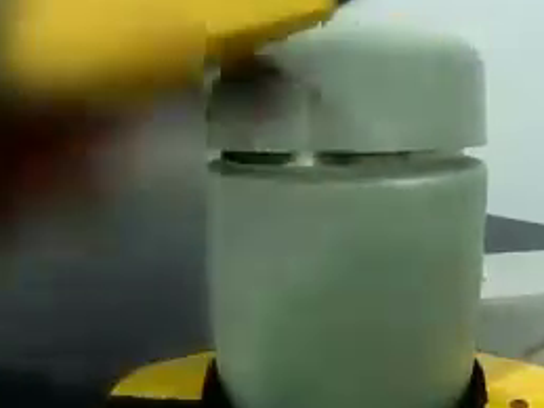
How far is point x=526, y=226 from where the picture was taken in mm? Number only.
549
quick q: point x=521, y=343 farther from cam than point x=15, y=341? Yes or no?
No.
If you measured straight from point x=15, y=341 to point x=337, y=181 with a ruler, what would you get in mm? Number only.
321
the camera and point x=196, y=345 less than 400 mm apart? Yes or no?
Yes.
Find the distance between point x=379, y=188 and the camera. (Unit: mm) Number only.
65
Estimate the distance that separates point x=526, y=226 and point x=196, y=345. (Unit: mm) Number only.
482
